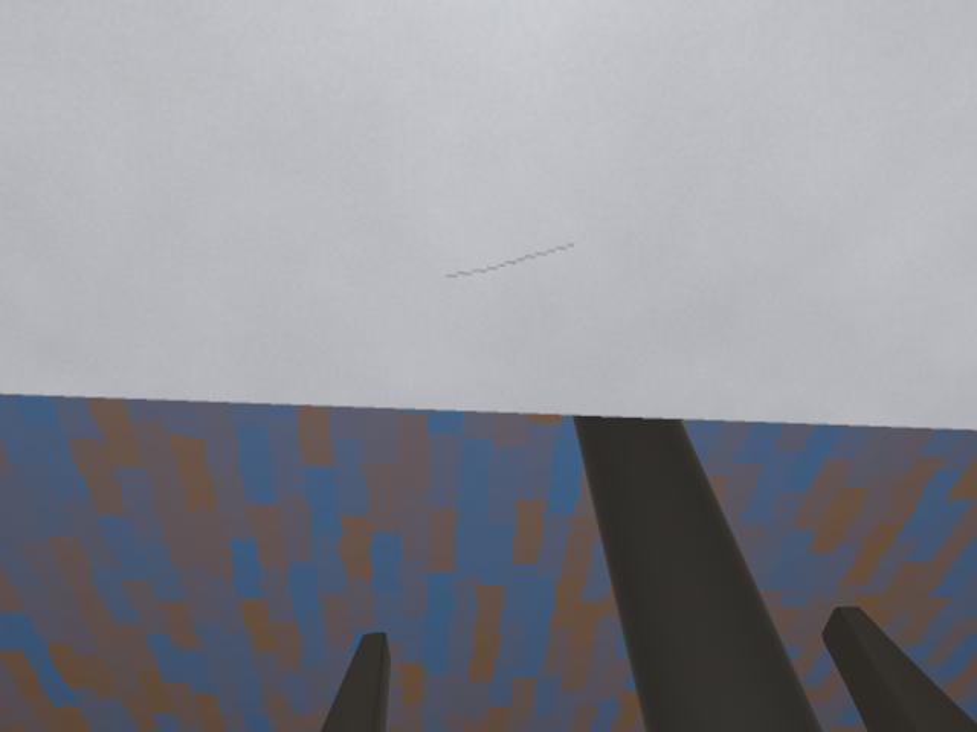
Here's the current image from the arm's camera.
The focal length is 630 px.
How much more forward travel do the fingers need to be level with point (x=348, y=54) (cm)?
~4.8 centimetres.
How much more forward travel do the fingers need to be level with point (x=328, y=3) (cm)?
~4.8 centimetres.
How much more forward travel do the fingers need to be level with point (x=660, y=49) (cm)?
~4.7 centimetres.
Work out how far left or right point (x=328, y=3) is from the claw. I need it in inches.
Left by 1.6 inches.
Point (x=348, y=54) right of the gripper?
Nope.
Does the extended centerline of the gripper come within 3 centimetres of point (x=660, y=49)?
Nope.
